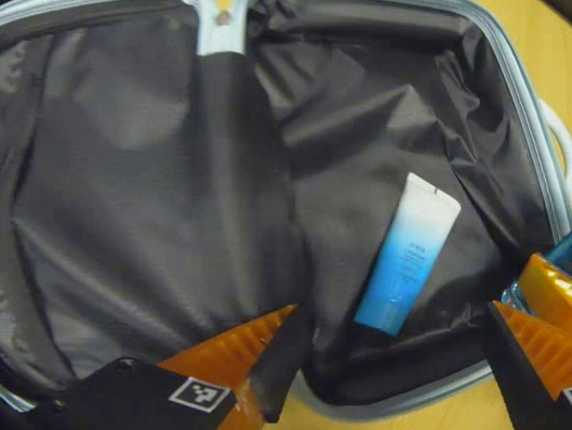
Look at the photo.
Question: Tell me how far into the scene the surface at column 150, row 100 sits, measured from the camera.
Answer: 7.3 in

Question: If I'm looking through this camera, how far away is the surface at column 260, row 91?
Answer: 7.8 in

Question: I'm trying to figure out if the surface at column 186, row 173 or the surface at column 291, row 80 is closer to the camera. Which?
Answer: the surface at column 186, row 173

